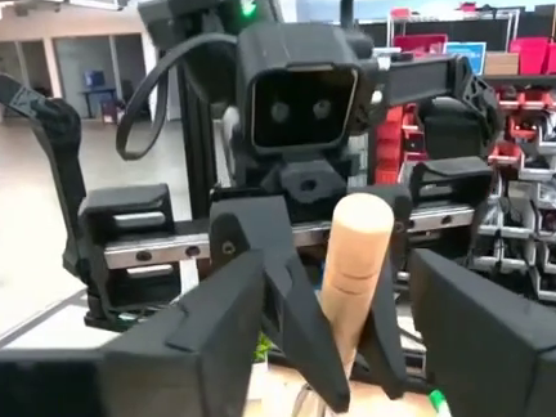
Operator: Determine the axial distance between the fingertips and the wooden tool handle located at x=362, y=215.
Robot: 0.8 centimetres
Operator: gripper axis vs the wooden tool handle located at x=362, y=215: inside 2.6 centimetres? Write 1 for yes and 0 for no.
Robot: 1
